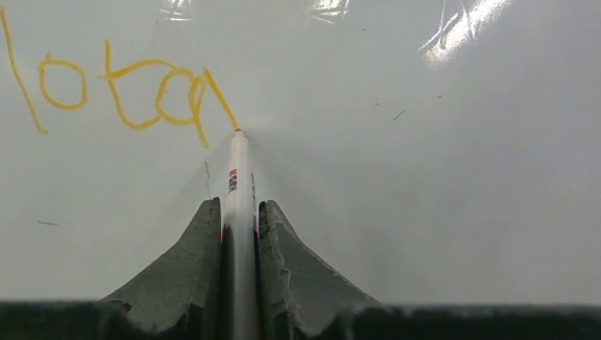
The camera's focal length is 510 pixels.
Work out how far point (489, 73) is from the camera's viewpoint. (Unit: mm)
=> 202
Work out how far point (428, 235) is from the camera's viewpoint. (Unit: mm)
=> 232
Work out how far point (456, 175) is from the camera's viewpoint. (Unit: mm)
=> 220
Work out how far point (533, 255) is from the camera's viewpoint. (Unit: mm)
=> 228
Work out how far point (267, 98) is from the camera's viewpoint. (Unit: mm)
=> 217
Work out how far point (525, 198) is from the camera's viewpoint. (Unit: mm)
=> 218
